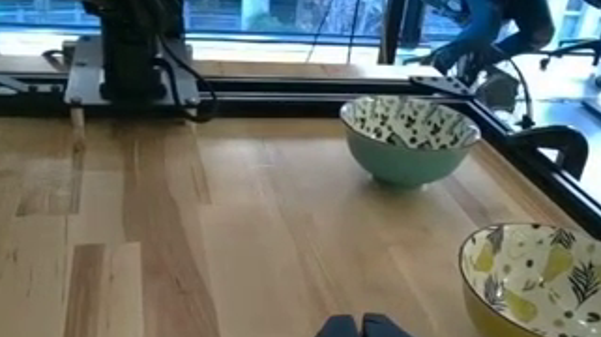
[request] The patterned bowl located at x=570, y=309 lands on which side, left or right, if the image is flipped side-to-side?
[A] right
[B] left
[reply] [B]
[request] Relative to the patterned bowl located at x=570, y=309, is steering to the right a move toward or away from it?
[A] toward
[B] away from
[reply] [A]
